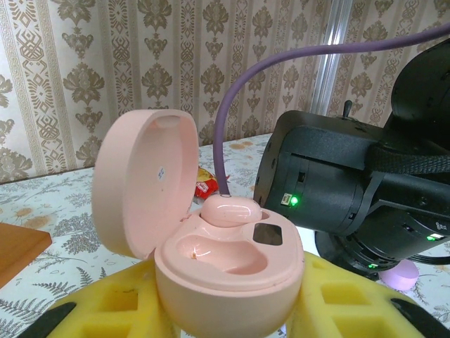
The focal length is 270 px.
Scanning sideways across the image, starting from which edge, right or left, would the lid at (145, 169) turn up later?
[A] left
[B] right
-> [B]
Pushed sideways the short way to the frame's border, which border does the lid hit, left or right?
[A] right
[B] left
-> [B]
